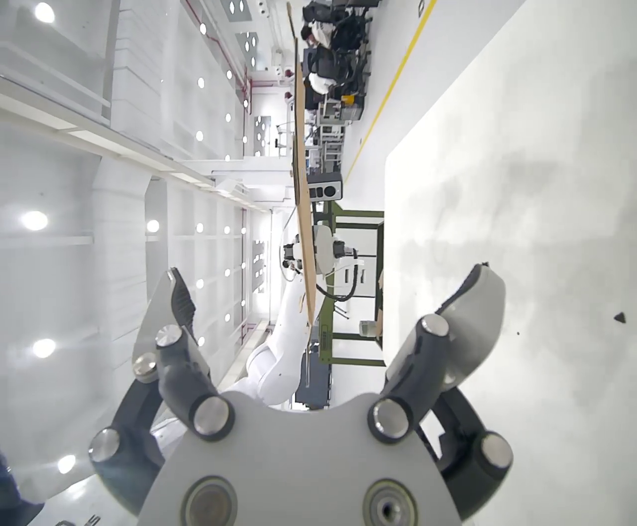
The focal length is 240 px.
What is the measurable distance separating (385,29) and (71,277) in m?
4.92

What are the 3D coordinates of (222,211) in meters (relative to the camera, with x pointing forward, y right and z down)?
(6.116, -2.497, -1.071)

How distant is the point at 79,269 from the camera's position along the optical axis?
125.66 inches

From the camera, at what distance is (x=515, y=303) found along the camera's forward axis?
0.23 m

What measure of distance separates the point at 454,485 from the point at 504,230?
0.27 metres

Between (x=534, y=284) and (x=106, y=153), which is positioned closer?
(x=534, y=284)

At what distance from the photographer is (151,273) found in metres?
4.21

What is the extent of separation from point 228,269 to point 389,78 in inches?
220.51

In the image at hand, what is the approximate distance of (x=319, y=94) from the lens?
2910mm

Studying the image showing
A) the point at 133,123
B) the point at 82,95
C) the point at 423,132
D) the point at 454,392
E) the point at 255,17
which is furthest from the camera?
the point at 255,17

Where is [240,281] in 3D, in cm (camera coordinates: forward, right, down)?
(677.3, -223.6, 80.2)

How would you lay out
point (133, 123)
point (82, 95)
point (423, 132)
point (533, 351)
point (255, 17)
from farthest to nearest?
point (255, 17), point (133, 123), point (82, 95), point (423, 132), point (533, 351)

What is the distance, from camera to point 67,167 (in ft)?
9.80

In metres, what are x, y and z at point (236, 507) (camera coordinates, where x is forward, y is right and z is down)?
(0.042, -0.016, 0.049)

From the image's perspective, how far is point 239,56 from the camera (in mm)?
5654

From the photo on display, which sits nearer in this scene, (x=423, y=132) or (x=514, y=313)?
(x=514, y=313)

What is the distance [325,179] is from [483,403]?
355 mm

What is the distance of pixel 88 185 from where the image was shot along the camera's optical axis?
3.27 metres

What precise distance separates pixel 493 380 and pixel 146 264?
510.0cm

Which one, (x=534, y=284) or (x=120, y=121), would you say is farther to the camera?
(x=120, y=121)

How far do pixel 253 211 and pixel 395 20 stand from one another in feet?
17.99

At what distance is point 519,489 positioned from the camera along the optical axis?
20.6cm

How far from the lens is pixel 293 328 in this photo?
0.50 m
